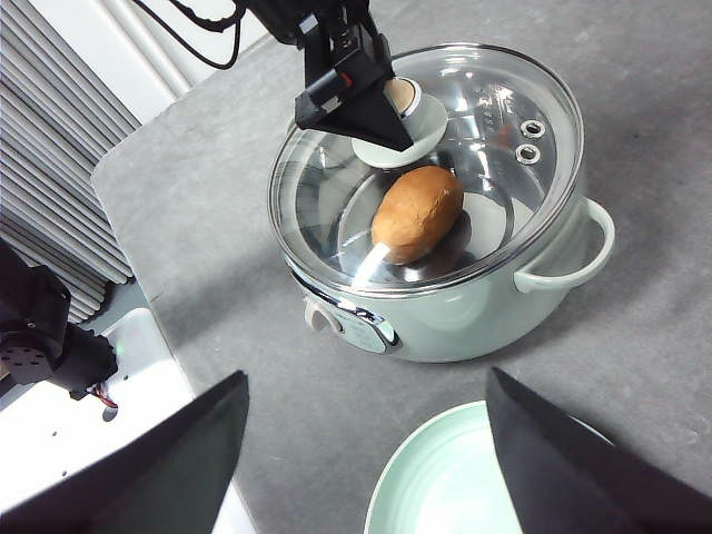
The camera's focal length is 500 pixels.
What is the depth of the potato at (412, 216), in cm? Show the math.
Real size: about 8.2 cm
Edges: (386, 244), (452, 174)
Apparent size = sqrt((452 - 386)^2 + (244 - 174)^2) = 96 px
Distance from the camera = focal length * real size / apparent size = 500 * 8.2 / 96 = 42.7 cm
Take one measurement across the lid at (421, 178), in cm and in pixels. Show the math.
Real size: about 23.5 cm
Edges: (297, 266), (562, 81)
Apparent size = sqrt((562 - 297)^2 + (266 - 81)^2) = 323 px
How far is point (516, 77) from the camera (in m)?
0.391
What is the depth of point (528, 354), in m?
0.416
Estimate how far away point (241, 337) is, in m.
0.522
